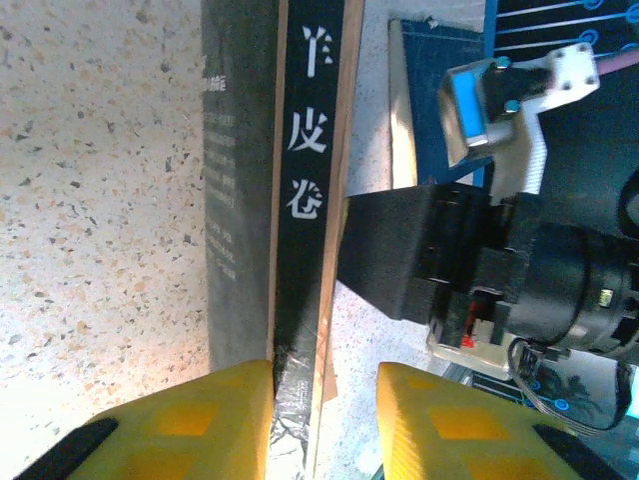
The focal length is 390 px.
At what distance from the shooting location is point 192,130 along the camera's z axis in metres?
0.160

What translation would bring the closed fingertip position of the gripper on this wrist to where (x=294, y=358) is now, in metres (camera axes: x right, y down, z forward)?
(-0.007, -0.005, 0.001)

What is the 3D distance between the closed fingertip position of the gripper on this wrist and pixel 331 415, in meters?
0.217

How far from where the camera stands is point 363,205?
16.8 cm

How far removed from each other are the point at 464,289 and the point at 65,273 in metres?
0.147

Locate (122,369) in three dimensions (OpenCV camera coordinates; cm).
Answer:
(-7.8, 5.1, 15.2)

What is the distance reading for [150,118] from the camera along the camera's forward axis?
0.145 meters

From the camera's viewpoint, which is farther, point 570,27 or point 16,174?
point 570,27

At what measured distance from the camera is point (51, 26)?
11.6 centimetres

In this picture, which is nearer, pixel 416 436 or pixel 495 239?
pixel 416 436

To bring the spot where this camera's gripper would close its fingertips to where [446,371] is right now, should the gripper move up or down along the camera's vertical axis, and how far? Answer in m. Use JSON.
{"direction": "down", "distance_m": 0.140}

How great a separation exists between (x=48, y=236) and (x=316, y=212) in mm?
96

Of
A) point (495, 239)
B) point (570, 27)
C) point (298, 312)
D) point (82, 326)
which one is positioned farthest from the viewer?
point (570, 27)

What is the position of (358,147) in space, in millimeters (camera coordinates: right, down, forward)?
(26, -61, 260)

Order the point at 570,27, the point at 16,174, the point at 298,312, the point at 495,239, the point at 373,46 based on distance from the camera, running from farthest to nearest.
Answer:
the point at 570,27
the point at 373,46
the point at 495,239
the point at 16,174
the point at 298,312

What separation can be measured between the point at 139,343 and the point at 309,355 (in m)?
0.095

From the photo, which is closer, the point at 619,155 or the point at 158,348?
the point at 158,348

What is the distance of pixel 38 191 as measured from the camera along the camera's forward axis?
120 millimetres

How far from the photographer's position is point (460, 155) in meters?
0.197

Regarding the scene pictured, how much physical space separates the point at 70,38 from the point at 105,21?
0.045ft

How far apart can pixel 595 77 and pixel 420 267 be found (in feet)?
0.353

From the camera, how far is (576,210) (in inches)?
18.88

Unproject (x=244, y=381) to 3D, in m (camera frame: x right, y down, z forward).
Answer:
(-0.015, 0.029, 0.078)

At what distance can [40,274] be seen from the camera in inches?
4.90

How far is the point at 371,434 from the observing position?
351mm

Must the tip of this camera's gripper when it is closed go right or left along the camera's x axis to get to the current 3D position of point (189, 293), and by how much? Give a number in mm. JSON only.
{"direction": "left", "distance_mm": 59}

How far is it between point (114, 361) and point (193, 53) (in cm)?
12.5
